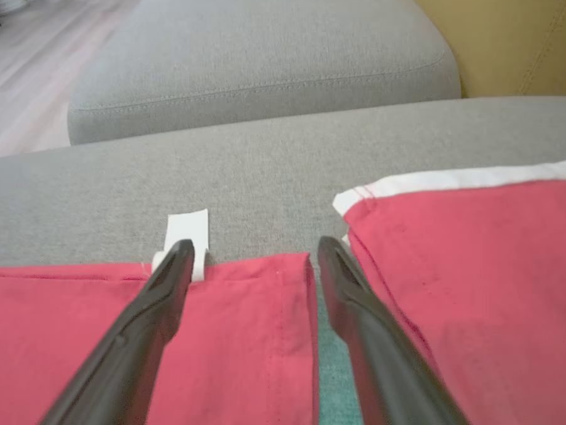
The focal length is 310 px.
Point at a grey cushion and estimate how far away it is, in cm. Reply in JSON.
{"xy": [243, 46], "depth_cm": 40.6}
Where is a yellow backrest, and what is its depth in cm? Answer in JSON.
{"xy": [545, 30], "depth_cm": 29.5}
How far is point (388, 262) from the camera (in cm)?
11.7
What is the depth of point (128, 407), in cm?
6.0
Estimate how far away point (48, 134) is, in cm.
106.4
